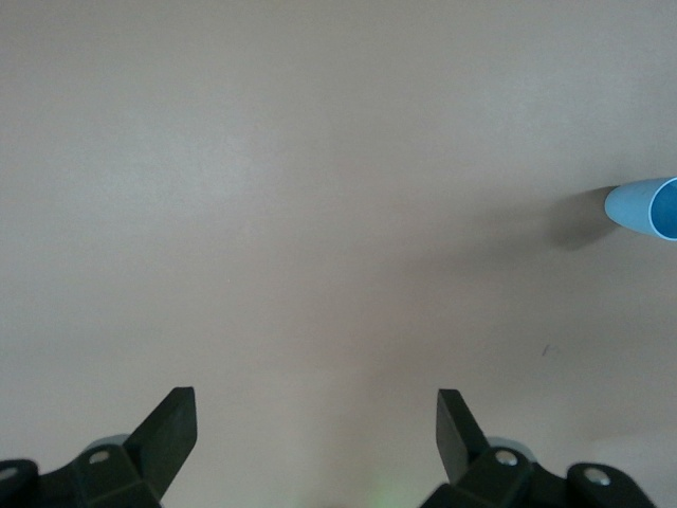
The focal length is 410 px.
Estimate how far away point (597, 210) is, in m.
0.596
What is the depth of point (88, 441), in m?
0.655
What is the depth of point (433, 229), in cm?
59.8
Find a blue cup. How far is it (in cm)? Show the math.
Location: (642, 205)
Opposite edges: (641, 181), (641, 232)
Size in the image = 232 - 181 = 51 px
Physical size ≈ 6.7 cm
Distance from the camera = focal length * physical size / size in the image = 410 * 6.7 / 51 = 53.9 cm
